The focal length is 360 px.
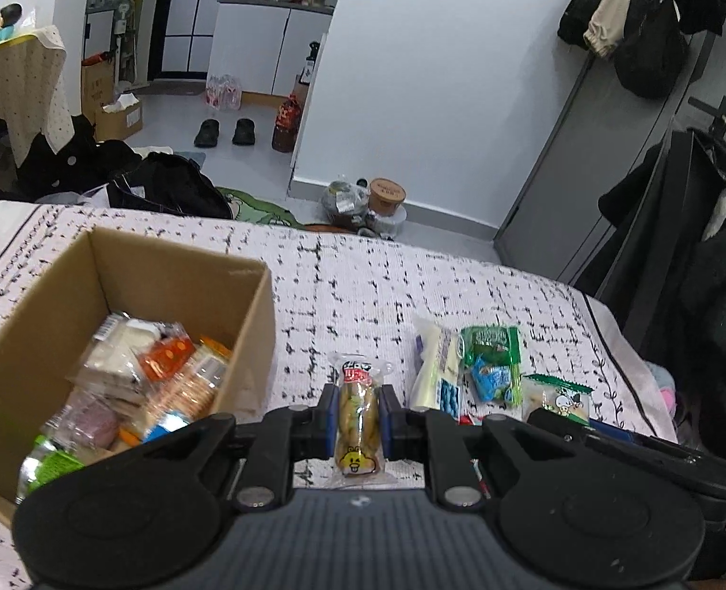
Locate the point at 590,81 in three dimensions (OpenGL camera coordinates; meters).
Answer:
(0.850, 0.812, -0.938)

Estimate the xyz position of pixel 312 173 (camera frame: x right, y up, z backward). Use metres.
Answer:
(-0.193, 0.471, -1.304)

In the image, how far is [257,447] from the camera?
0.248 ft

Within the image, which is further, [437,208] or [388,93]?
[437,208]

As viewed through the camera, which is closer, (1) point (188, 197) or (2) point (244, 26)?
(1) point (188, 197)

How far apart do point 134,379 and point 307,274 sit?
0.207 meters

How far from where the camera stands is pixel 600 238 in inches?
36.45

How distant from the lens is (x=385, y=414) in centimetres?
11.6

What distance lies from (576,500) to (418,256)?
383mm

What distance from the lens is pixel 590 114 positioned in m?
0.960

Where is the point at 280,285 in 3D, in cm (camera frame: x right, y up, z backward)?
(-8.2, 0.9, -34.7)

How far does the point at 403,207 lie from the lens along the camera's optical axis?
1.341 meters

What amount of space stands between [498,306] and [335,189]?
3.001 ft

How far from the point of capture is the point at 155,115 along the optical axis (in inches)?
66.21

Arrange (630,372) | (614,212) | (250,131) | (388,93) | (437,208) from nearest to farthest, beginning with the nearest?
1. (630,372)
2. (614,212)
3. (388,93)
4. (437,208)
5. (250,131)

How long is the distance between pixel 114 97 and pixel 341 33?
1.317 meters

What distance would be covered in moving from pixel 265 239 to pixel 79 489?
0.346 meters

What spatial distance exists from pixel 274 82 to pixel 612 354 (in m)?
2.405

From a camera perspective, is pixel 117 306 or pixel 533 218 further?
pixel 533 218

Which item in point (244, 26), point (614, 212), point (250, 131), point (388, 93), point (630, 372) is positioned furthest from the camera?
point (244, 26)

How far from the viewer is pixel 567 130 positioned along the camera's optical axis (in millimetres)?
1089

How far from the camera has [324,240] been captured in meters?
0.399

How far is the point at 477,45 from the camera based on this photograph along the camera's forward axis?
0.949 m
